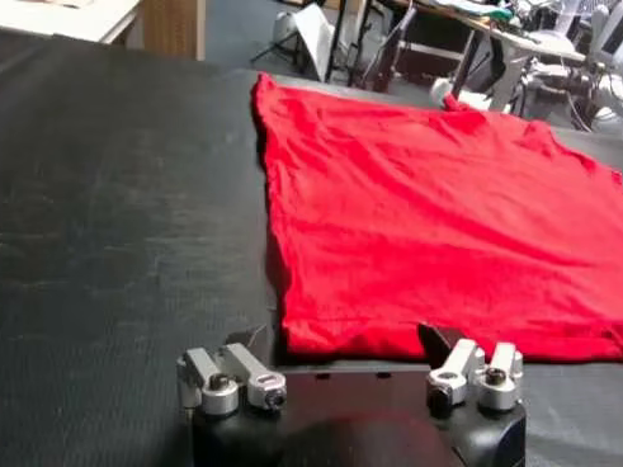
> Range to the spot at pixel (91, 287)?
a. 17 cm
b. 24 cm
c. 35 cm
b
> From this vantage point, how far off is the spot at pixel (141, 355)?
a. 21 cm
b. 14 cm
a
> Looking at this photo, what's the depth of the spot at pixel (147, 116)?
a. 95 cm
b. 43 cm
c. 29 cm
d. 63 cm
b
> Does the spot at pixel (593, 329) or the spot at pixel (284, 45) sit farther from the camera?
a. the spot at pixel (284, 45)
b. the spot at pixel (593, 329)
a
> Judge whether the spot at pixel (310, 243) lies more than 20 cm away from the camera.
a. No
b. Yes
b
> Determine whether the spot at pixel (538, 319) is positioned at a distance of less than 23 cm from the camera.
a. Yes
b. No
b
